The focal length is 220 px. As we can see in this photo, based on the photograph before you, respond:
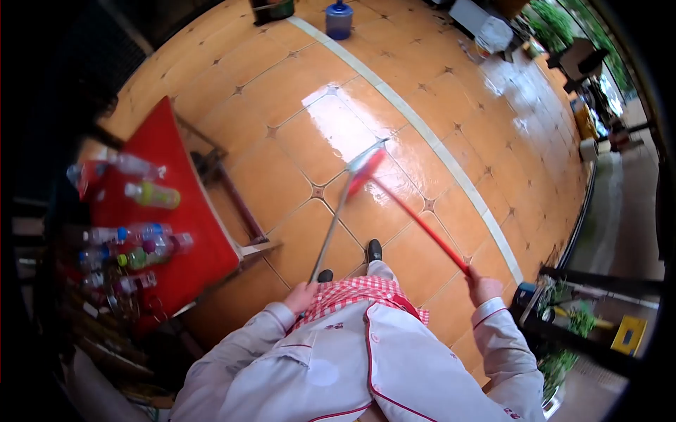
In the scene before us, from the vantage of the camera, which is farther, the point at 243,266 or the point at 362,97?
the point at 362,97

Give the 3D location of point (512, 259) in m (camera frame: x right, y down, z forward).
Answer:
(1.301, 0.364, 1.264)

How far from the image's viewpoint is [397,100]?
4.430 ft

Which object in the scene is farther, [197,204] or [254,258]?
[254,258]

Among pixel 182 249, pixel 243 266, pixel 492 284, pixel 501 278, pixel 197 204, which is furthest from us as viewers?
pixel 501 278

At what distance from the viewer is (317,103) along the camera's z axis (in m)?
1.311

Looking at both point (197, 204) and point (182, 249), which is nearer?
point (182, 249)

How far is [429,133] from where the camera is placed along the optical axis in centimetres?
130.7

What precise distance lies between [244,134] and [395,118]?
104.7cm

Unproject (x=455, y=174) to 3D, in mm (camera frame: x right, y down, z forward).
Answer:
(758, -258, 1306)

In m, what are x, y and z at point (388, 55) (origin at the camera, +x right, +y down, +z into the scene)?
(0.446, -1.521, 1.672)

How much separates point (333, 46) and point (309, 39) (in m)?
0.203

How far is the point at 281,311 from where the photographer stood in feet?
1.315

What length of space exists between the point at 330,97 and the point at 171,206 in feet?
3.876

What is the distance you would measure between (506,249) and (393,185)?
1004 millimetres

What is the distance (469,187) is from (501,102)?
1.421m

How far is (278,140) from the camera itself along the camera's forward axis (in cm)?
135.5

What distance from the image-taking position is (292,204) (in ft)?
4.352

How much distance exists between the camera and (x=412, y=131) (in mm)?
1309

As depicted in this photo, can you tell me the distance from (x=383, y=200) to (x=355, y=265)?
0.429 meters

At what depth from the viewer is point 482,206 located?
1288 millimetres

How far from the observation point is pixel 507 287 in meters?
1.247

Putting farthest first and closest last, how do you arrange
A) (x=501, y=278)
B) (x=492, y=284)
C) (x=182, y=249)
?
(x=501, y=278), (x=182, y=249), (x=492, y=284)
